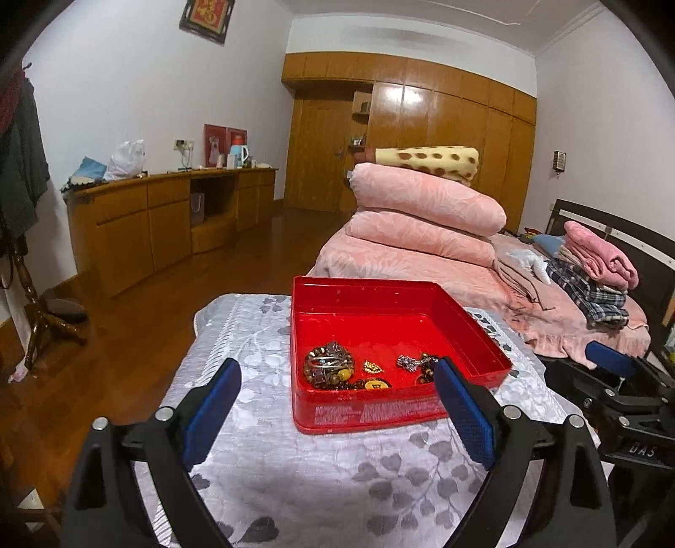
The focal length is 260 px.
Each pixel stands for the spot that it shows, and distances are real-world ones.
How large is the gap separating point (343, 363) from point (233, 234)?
2074 mm

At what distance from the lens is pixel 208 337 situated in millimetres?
329

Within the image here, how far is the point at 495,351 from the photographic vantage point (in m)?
0.279

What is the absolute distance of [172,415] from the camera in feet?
0.219

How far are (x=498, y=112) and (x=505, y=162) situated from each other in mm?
710

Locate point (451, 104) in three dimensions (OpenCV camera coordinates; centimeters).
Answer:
(145.1, -232.9, 246.9)

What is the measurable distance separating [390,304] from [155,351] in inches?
40.17

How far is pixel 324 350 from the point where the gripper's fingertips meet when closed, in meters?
0.208

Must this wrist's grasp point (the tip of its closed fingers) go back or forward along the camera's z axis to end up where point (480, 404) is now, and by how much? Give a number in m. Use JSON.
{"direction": "back", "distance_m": 0.054}

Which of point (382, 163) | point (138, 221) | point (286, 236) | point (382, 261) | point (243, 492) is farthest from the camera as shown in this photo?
point (286, 236)

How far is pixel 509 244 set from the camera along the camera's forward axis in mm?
1589

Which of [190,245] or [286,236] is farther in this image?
[286,236]

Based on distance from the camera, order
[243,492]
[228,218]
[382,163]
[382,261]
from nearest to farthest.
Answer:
[243,492] → [382,261] → [382,163] → [228,218]

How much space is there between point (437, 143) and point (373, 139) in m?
0.827

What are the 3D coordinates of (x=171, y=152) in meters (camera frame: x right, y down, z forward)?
(-1.371, -1.108, 1.593)

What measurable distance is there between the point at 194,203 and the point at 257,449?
6.095 ft

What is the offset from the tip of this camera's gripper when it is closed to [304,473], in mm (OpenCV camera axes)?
(-29, 130, 54)

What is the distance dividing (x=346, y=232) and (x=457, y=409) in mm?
1025

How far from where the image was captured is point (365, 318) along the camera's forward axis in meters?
0.431

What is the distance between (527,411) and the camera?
25.4cm

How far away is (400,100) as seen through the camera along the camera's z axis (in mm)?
2608

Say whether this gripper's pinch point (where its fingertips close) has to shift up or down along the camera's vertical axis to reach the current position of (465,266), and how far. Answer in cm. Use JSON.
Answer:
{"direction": "up", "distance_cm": 11.6}

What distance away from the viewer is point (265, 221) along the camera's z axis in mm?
2720

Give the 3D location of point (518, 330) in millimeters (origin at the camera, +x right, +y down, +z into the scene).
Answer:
(665, 159, 780)

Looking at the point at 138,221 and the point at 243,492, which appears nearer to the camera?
the point at 243,492

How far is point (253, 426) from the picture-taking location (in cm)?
22.1

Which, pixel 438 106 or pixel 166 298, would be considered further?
pixel 438 106
